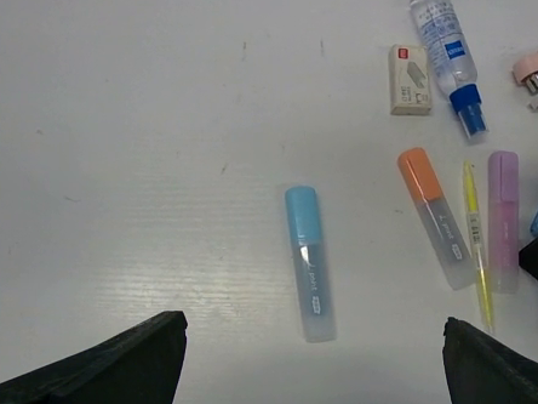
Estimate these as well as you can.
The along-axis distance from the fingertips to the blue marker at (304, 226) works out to 17.1 cm.
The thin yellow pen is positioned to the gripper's right.
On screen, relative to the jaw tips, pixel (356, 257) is higher.
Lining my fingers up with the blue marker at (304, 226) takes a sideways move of 1.5 cm to the left.
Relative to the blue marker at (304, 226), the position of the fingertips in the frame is lower.
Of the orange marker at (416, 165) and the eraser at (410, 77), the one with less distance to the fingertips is the orange marker.
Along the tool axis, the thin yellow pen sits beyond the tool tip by 21.0 cm.
